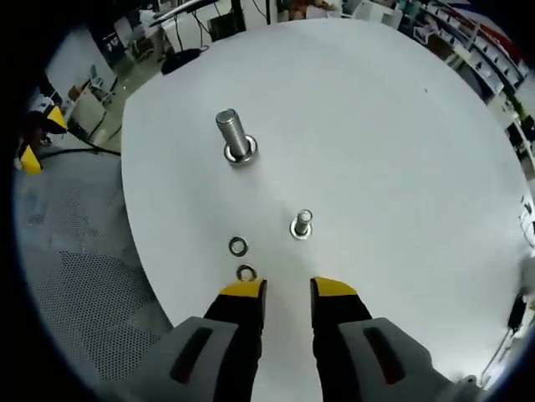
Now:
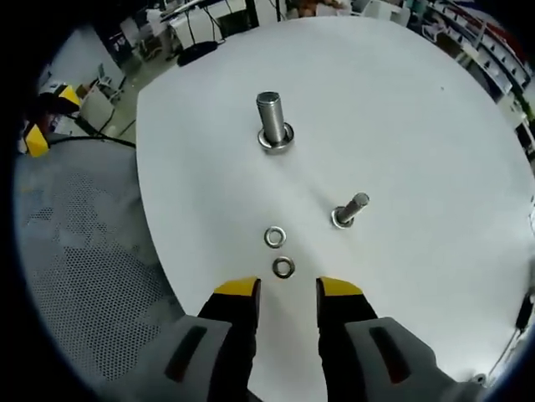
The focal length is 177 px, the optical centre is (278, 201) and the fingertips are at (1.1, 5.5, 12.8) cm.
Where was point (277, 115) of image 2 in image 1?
[238, 131]
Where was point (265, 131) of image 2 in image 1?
[229, 145]
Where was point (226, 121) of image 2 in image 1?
[200, 134]
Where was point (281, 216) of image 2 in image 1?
[244, 226]
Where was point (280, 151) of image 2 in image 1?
[246, 163]
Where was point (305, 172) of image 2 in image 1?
[268, 184]
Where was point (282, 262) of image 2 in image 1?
[245, 269]
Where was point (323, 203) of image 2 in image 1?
[283, 214]
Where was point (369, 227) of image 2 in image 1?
[329, 235]
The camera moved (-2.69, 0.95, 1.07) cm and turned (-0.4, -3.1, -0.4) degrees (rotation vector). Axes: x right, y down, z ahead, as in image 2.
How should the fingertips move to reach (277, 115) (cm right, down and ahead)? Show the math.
Match in image 1: (238, 131)
Lens distortion: too large to triangulate
Depth ≈ 13.5 cm
Right of the camera ≈ -0.1 cm
Down from the camera ≈ -7.2 cm
From the fingertips = (right, down, depth) - fingertips = (-0.1, -7.2, 13.5) - (1.1, 5.5, 12.8) = (-1.2, -12.7, 0.7) cm
Is that point where the fingertips would close? no
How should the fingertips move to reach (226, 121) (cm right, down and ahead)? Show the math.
Match in image 1: (200, 134)
Lens distortion: too large to triangulate
Depth ≈ 20.5 cm
Right of the camera ≈ -6.6 cm
Down from the camera ≈ -10.2 cm
From the fingertips = (right, down, depth) - fingertips = (-6.6, -10.2, 20.5) - (1.1, 5.5, 12.8) = (-7.7, -15.7, 7.7) cm
Is that point where the fingertips would close? no
